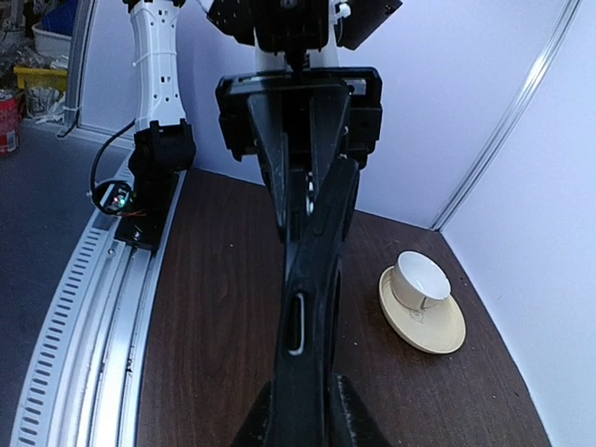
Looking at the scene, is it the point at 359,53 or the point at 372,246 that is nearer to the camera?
the point at 359,53

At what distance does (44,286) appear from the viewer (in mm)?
294

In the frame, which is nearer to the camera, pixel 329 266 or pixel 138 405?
pixel 329 266

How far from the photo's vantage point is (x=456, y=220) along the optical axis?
849mm

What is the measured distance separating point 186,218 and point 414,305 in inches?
16.30

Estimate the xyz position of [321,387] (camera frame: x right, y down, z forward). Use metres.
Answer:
(0.005, 0.040, 0.069)

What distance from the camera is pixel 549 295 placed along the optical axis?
1.735ft

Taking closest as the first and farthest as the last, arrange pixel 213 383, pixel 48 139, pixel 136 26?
1. pixel 213 383
2. pixel 136 26
3. pixel 48 139

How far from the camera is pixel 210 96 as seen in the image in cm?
58.9

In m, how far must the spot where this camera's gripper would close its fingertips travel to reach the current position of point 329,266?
0.041

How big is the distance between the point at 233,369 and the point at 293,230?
0.294 meters

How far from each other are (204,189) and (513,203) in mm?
725

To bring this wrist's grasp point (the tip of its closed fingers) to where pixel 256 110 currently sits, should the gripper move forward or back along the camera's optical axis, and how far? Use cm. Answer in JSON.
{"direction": "forward", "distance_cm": 6.6}

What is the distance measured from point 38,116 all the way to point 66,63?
0.578ft

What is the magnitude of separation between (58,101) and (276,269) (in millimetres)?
642

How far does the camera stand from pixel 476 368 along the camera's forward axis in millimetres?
488

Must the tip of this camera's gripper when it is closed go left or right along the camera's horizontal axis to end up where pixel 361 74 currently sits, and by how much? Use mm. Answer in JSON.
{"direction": "right", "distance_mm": 33}

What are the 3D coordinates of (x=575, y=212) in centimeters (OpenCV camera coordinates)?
(59.5, -1.8, 51.1)

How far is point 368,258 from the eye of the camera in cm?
61.9

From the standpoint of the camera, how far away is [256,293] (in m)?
0.443

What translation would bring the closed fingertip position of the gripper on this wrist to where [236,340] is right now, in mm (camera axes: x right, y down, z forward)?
(-85, 94, 279)

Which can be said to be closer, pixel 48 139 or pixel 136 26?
pixel 136 26

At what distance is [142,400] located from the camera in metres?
0.262

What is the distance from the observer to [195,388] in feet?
0.985

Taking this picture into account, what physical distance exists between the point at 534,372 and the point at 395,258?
0.424 metres

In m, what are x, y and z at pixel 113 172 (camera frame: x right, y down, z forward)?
(-0.350, -0.089, 0.508)

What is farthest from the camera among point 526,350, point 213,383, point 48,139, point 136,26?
point 526,350
